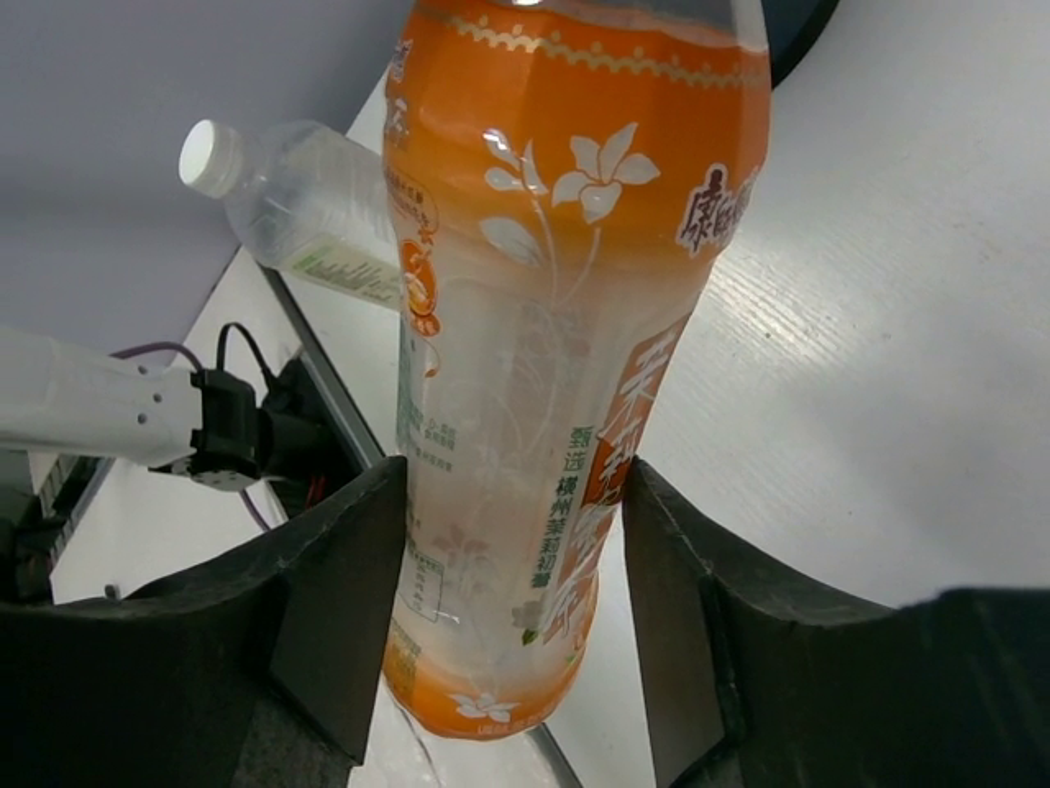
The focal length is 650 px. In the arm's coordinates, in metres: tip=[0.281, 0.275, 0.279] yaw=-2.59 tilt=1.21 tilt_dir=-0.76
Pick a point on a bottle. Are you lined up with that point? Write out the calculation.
Bottle: pixel (301, 189)
Where the gripper would land, going straight down: (514, 471)
Offset right in the image ≈ -0.218 m
Offset up in the image ≈ 0.190 m
Image right, in the arm's axes = (cos(yaw), sin(yaw)) = (cos(-2.59), sin(-2.59)) = (-0.852, -0.524)
Image up, in the arm's axes = (-sin(yaw), cos(yaw)) = (0.524, -0.852)
Move = offset right × image right + offset up × image up = -0.218 × (-0.852, -0.524) + 0.190 × (0.524, -0.852) = (0.285, -0.048) m
New position = tip + move = (0.281, 0.275) + (0.285, -0.048) = (0.566, 0.227) m
Distance to move = √(0.285² + (-0.048)²) = 0.289 m
Lined up (within 0.02 m)? 0.289 ≥ 0.02, so no
